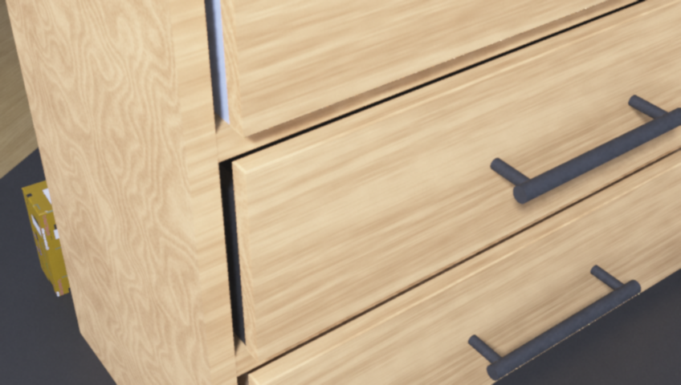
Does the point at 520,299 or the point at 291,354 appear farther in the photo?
the point at 520,299

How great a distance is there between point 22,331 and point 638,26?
51.1 centimetres

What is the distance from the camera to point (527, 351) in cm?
61.5

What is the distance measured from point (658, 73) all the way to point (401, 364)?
0.249m

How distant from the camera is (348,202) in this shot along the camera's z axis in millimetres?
481

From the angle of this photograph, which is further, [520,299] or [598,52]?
[520,299]

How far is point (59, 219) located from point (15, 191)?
25.3cm

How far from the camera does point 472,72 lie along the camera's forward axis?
50.2 centimetres

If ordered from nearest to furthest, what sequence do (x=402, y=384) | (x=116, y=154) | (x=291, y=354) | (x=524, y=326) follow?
(x=116, y=154), (x=291, y=354), (x=402, y=384), (x=524, y=326)

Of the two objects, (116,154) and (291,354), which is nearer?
(116,154)

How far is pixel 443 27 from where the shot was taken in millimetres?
459

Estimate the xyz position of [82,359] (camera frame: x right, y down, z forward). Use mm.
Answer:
(-198, 128, 720)

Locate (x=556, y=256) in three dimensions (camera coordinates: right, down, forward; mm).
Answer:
(148, 44, 644)

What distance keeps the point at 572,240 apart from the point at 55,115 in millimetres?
351

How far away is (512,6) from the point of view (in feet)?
1.582

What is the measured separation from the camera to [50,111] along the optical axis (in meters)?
0.579

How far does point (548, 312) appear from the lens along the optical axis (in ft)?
2.225

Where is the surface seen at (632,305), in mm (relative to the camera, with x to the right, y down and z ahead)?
(240, 93, 773)

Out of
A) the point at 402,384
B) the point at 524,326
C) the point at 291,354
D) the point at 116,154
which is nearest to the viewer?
the point at 116,154

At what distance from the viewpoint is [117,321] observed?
2.065 ft

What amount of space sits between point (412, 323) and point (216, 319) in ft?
0.470

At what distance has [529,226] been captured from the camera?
0.825m

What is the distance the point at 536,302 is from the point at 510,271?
57 mm
